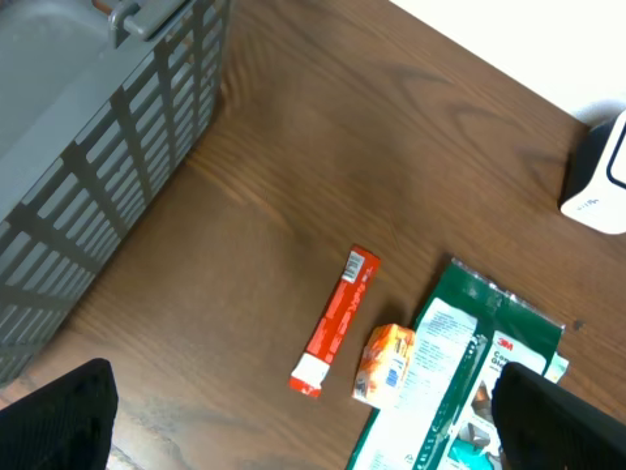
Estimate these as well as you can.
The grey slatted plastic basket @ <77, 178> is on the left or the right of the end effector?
left
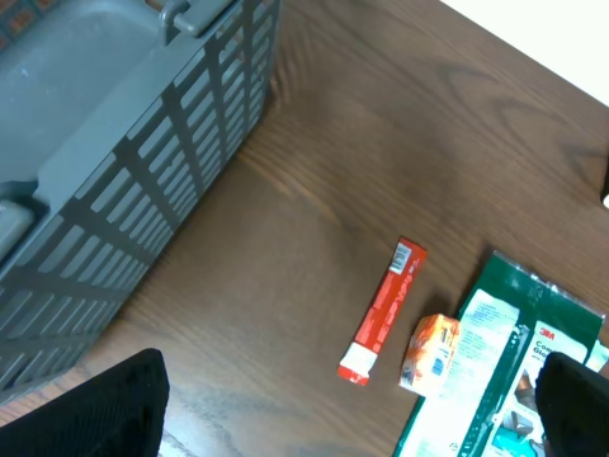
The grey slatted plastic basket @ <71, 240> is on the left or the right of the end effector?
left
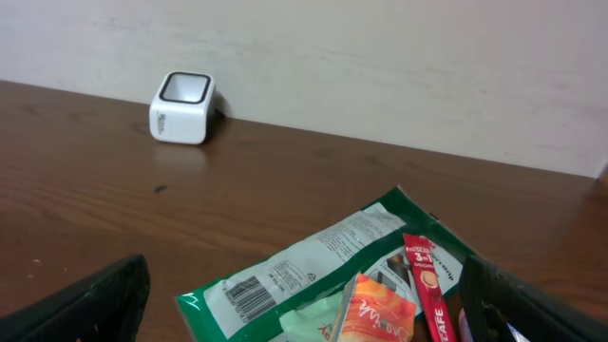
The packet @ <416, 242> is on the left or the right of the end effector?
right
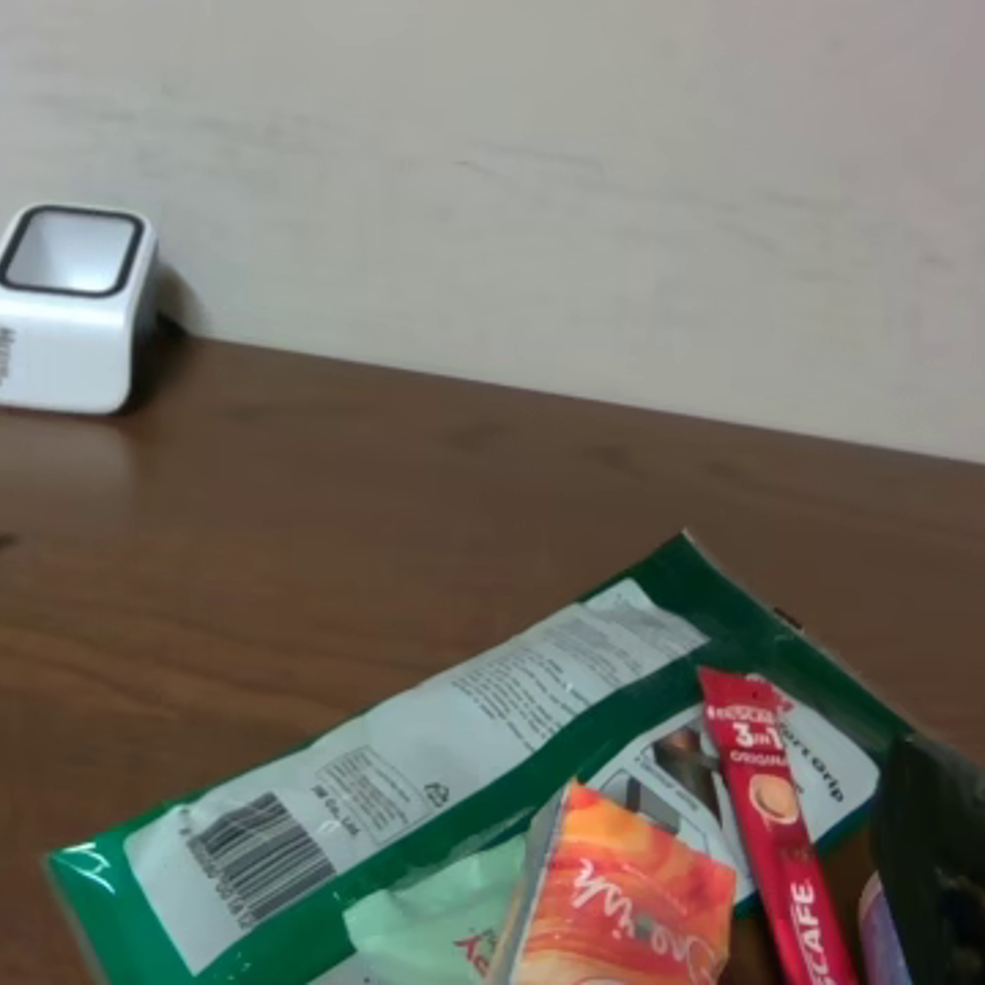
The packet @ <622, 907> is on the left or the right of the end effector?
right
